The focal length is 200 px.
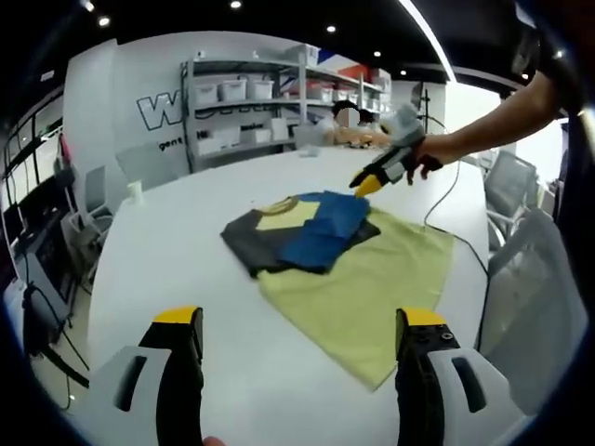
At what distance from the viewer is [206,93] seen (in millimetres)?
1592

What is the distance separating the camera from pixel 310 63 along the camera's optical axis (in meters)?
2.26

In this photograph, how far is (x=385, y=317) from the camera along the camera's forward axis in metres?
0.22

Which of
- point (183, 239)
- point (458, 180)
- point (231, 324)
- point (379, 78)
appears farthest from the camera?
point (379, 78)

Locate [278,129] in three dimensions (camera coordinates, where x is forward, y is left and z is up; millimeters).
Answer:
(2400, 299, 1231)

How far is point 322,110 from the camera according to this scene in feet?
11.02

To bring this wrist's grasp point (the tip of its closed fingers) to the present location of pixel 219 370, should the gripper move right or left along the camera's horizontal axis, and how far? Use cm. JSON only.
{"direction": "left", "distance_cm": 8.7}

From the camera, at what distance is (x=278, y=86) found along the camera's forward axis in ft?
8.62

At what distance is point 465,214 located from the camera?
1.496 feet

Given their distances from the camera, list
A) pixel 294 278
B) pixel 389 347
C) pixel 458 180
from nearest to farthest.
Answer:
pixel 389 347 → pixel 294 278 → pixel 458 180

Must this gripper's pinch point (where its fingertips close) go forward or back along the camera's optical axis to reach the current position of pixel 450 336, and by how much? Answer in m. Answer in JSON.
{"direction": "back", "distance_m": 0.062}

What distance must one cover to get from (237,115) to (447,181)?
269.5 cm

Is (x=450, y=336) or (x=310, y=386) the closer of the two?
(x=450, y=336)

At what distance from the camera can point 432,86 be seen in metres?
3.74

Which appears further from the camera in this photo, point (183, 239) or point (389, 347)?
point (183, 239)

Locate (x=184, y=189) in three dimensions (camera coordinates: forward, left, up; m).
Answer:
(0.709, 0.483, 0.139)

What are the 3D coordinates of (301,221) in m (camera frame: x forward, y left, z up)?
(0.436, -0.001, 0.002)

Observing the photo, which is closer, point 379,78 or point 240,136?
point 240,136

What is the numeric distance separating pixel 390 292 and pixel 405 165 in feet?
0.69

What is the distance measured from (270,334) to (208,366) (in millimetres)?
86

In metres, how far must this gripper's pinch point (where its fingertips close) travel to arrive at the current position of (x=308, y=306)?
0.13

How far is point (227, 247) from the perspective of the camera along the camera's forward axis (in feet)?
1.18

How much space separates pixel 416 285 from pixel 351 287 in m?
0.10

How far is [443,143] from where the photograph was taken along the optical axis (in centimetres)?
27.7

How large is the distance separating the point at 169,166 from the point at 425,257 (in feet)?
4.80

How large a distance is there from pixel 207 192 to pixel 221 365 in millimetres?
595

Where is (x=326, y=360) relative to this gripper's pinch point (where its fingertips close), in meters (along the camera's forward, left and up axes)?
(0.051, -0.030, -0.100)
